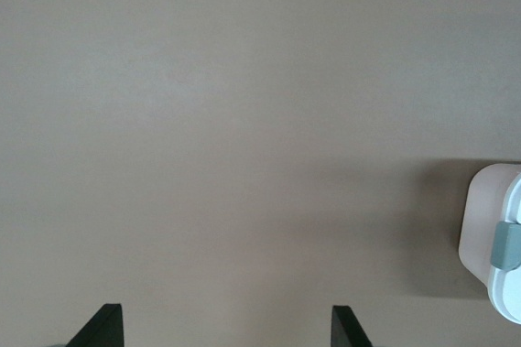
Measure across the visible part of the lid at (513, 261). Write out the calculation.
Physical span ≈ 20.0 cm
Endpoints: (513, 180), (513, 321)
Span in the image = 321 − 180 = 141 px
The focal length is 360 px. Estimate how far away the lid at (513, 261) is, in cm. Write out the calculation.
Depth = focal length × physical span / span in the image = 360 × 20.0 / 141 = 51.1 cm
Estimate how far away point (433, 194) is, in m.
0.62
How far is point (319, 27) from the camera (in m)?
0.57
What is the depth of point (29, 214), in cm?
64.7
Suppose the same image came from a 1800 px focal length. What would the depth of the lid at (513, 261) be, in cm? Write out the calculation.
Depth = focal length × physical span / span in the image = 1800 × 20.0 / 141 = 255.3 cm
